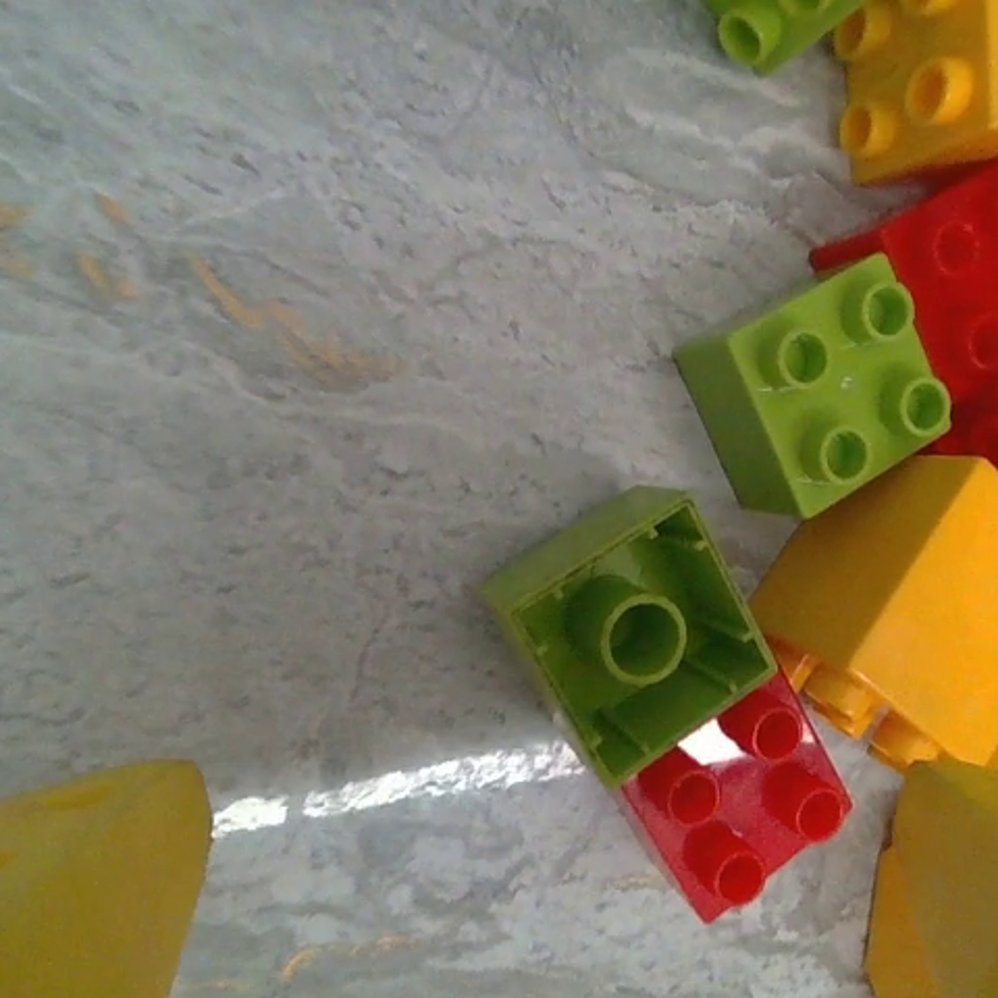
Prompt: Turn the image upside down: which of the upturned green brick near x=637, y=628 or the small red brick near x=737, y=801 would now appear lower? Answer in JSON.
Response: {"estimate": "the upturned green brick"}

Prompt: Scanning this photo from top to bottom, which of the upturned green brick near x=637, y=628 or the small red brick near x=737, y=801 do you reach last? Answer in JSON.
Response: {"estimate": "the small red brick"}

